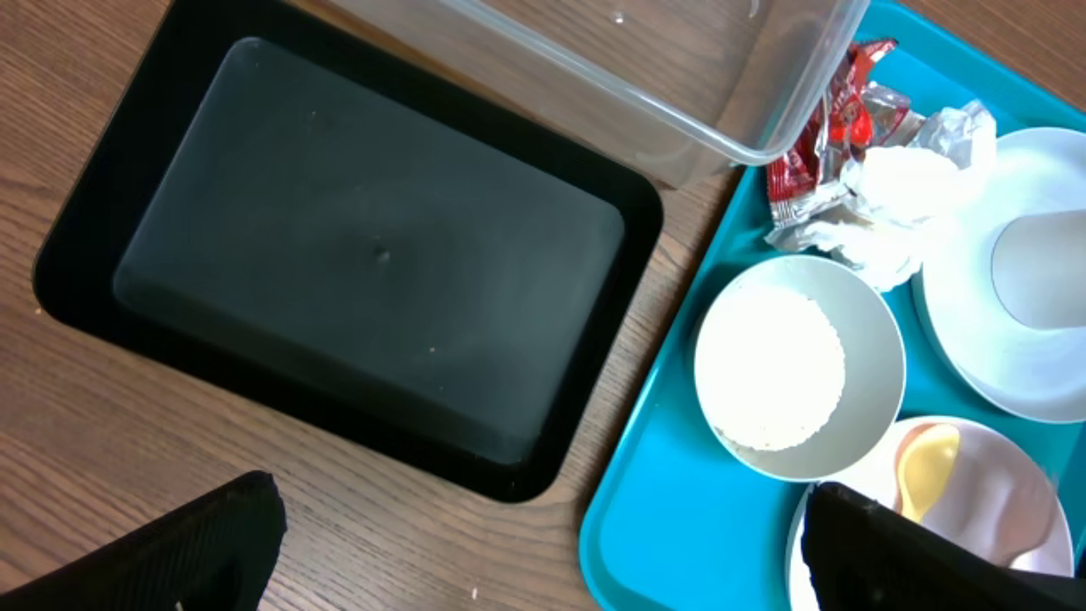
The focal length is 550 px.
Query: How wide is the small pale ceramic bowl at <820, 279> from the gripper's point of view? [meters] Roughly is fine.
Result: About 0.11 m
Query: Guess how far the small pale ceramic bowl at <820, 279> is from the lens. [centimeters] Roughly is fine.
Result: About 31 cm
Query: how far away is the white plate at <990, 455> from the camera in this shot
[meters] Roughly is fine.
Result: About 0.34 m
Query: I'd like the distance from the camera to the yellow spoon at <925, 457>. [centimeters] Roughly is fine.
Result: About 34 cm
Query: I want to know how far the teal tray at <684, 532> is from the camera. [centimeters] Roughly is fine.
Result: About 33 cm
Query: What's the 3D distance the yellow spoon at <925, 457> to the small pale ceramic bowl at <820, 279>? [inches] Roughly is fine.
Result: About 5 in
